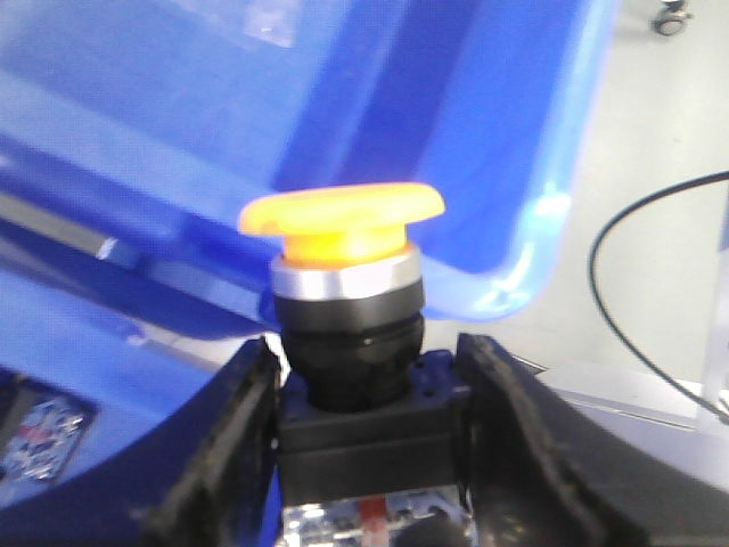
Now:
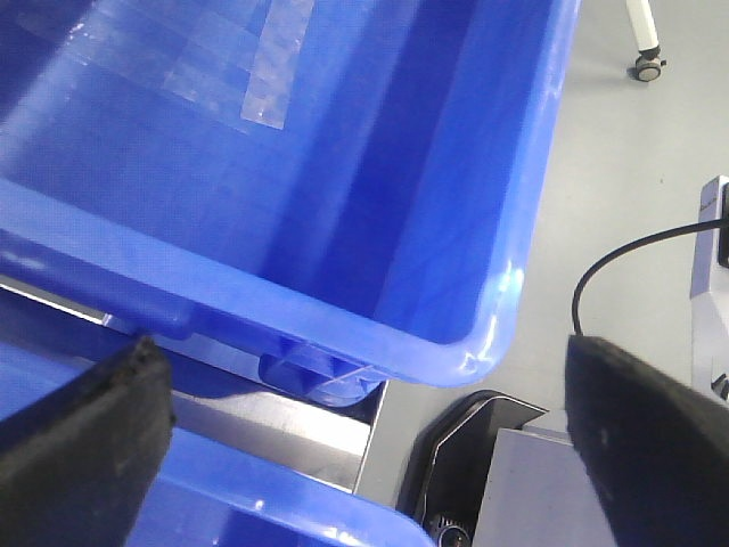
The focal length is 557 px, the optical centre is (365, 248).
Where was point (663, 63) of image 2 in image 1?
[688, 16]
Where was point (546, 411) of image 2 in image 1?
[546, 369]
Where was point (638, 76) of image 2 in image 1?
[660, 30]
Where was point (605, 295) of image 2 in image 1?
[612, 256]
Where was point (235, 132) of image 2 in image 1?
[237, 49]
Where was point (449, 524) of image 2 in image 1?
hidden
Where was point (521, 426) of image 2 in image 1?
hidden
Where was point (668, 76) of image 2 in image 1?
[692, 31]
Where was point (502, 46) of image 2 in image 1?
out of view
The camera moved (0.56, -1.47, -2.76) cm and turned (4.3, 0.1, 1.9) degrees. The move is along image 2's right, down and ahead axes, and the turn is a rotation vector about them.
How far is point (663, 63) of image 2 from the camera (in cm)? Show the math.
In image 1: (688, 16)
Lens distortion: small
Corrected for the turn = (688, 16) rotated by (-4.3, -0.1, -1.9) degrees = (671, 54)
Shift in y = 54 − 63 = -9 px, too small to triangulate
Estimated depth ≈ 154.7 cm
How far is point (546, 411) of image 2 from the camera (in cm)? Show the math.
In image 1: (546, 369)
Lens distortion: small
Corrected for the turn = (546, 369) rotated by (-4.3, -0.1, -1.9) degrees = (553, 407)
Shift in x = 553 − 546 = 7 px, too small to triangulate
Estimated depth ≈ 114.5 cm
